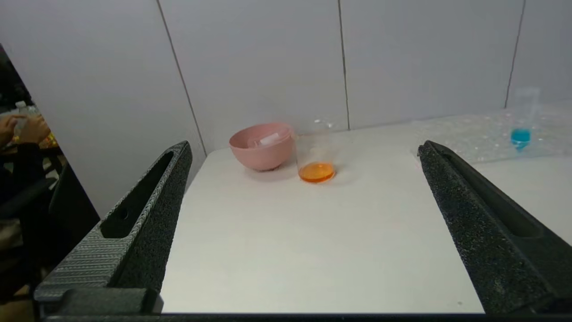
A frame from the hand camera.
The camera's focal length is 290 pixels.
Depth check: which is nearer the camera, the spot at 265,141 or the spot at 176,295? -> the spot at 176,295
Depth check: which is nearer the camera, the spot at 315,137 or the spot at 516,182? -> the spot at 516,182
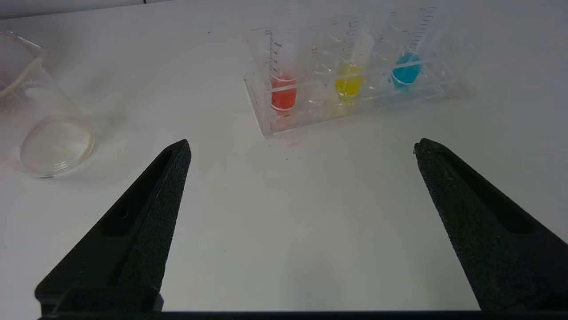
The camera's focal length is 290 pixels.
Depth check: which is nearer the camera, the spot at 161,232 or the spot at 108,111? -> the spot at 161,232
Depth check: which is nearer the camera, the spot at 506,234 or the spot at 303,103? -> the spot at 506,234
